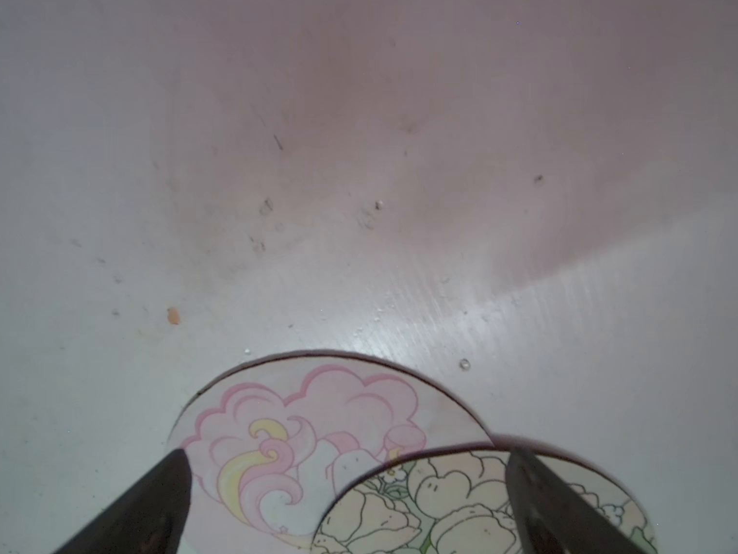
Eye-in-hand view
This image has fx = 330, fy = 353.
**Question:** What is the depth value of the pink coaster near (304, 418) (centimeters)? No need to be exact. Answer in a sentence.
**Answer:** The z-distance from the camera to the pink coaster near (304, 418) is 15 centimeters.

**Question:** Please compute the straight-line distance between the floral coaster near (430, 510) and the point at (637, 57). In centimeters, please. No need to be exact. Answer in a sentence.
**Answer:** The 3D distance between the floral coaster near (430, 510) and the point at (637, 57) comes to 19 centimeters.

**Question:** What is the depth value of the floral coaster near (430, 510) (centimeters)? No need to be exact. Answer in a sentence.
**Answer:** The floral coaster near (430, 510) lies at roughly 17 centimeters from the camera.

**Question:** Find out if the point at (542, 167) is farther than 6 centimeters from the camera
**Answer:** Yes.

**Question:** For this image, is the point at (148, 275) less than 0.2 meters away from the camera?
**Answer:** Yes.

